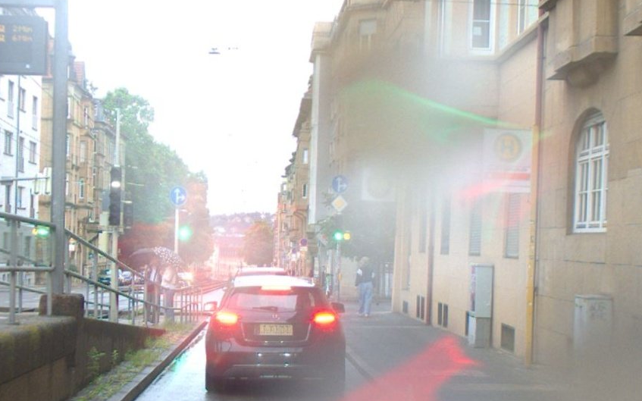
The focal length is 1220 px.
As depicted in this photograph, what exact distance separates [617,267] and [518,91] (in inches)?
269

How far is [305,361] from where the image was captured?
1460 cm

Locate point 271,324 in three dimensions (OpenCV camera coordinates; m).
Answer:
(-0.60, 1.43, 14.73)

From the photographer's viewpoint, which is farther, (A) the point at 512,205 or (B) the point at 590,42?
(A) the point at 512,205

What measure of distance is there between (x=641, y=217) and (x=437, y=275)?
54.5ft

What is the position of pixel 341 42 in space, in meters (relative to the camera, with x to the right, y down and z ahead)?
(1.24, -9.27, 76.22)

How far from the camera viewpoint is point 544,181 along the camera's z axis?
19.4m

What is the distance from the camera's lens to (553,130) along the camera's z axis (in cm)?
1892

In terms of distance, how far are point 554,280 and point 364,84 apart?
4776 cm

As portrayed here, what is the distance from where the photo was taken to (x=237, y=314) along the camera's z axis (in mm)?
14775

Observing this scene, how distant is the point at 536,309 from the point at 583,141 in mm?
2793

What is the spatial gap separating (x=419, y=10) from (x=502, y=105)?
8914mm

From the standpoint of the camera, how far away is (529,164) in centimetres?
1847

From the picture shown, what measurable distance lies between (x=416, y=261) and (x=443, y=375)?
721 inches

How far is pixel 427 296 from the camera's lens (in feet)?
106

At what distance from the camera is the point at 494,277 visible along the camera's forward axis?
75.5ft

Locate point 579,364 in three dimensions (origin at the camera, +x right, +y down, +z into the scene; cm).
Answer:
(329, 199, 1556)

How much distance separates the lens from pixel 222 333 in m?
14.6

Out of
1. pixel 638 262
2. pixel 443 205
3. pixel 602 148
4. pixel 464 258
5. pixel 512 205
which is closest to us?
pixel 638 262

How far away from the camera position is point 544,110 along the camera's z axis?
1945cm

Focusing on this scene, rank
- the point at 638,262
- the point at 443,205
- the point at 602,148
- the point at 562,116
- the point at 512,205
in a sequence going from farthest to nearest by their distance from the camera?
the point at 443,205 → the point at 512,205 → the point at 562,116 → the point at 602,148 → the point at 638,262

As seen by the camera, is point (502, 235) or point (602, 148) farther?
point (502, 235)
